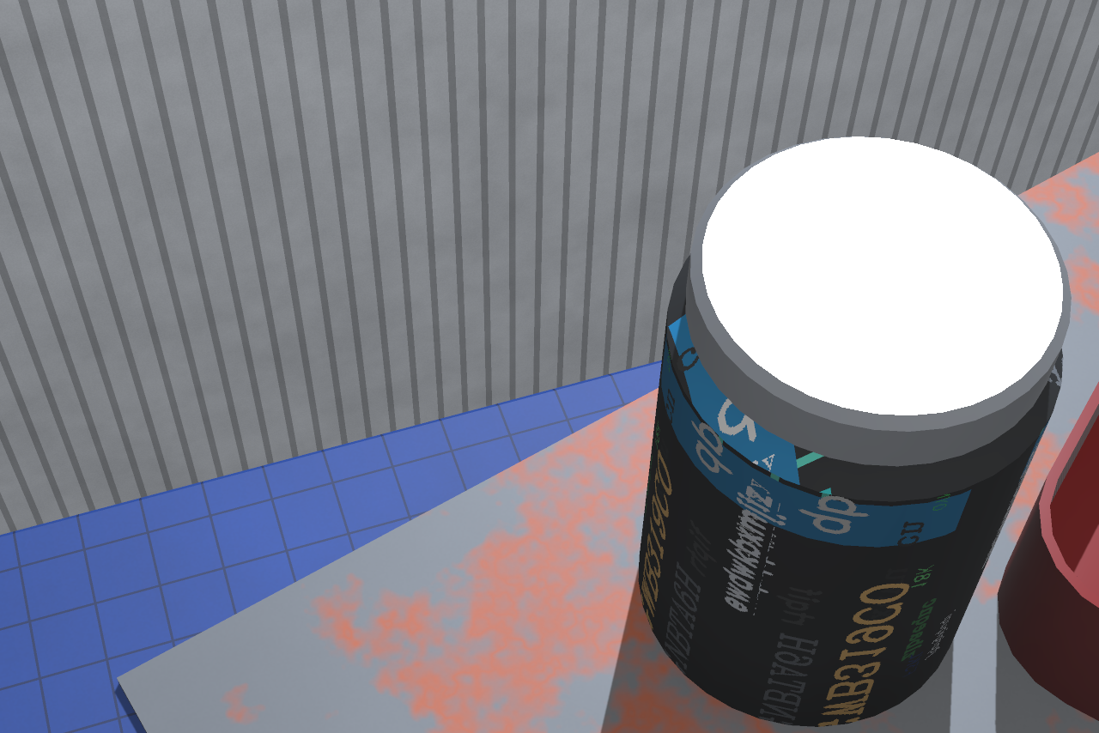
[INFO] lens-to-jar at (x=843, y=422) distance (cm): 30.1
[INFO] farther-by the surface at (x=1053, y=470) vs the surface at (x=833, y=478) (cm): 7.7
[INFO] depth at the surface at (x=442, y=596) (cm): 41.5
